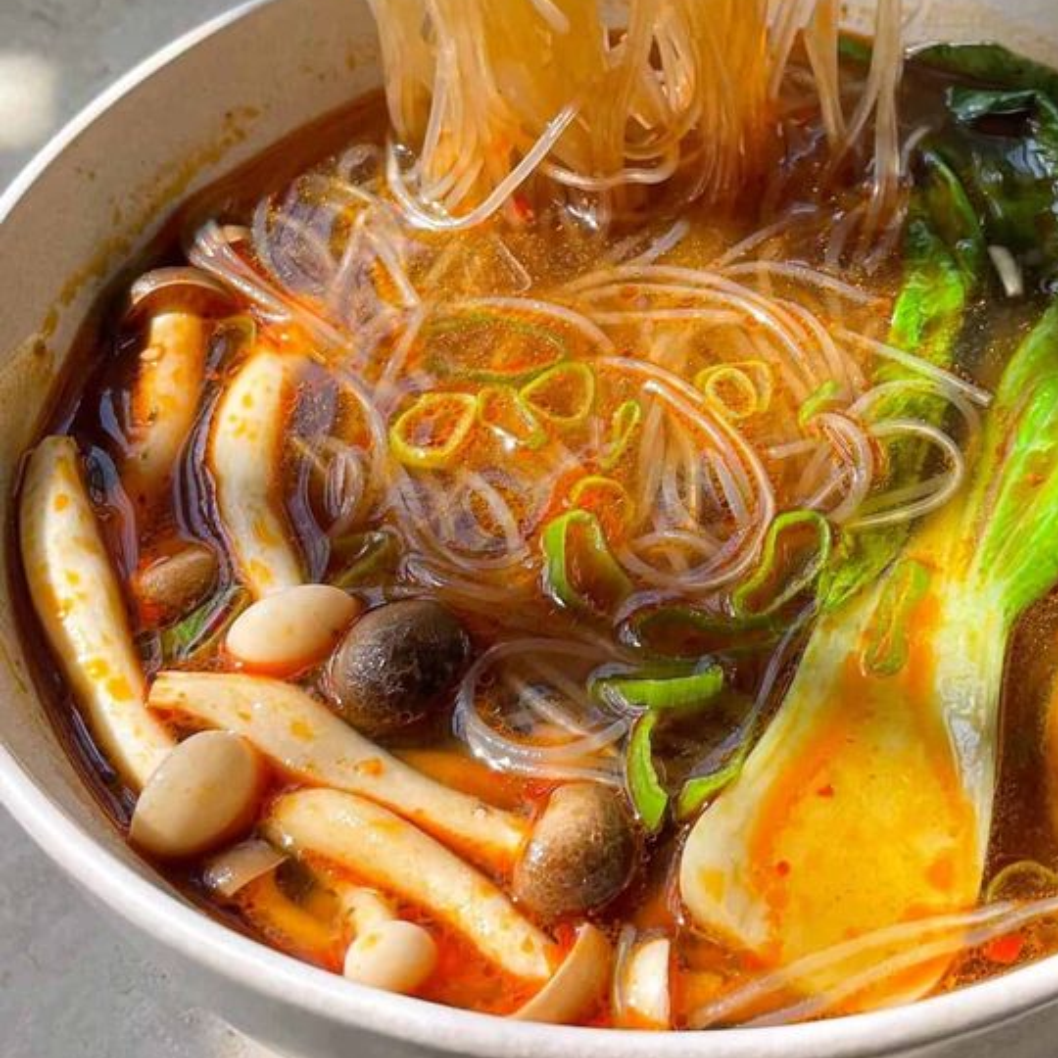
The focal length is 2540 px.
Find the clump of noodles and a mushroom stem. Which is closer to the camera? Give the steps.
Clump of noodles: pixel (577, 424), depth ~ 34.7 cm
Mushroom stem: pixel (334, 755), depth ~ 30.0 cm
Compare the depths: 30.0 < 34.7
Answer: mushroom stem
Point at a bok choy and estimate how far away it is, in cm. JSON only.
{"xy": [951, 588], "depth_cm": 32.2}
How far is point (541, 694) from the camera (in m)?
0.311
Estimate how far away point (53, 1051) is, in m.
0.311
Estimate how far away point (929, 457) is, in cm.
33.9
